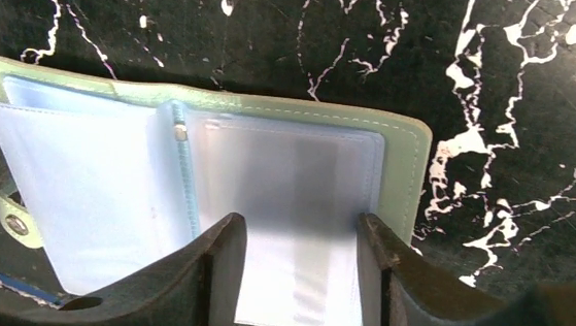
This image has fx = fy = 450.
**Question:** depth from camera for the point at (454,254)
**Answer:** 15 cm

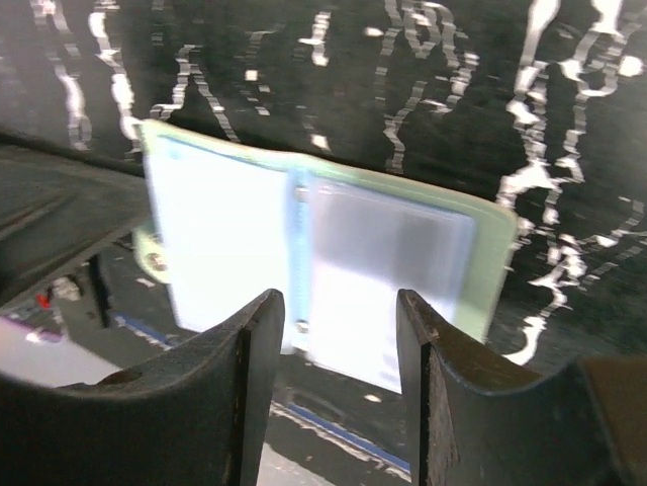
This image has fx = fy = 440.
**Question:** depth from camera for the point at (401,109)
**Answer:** 14 cm

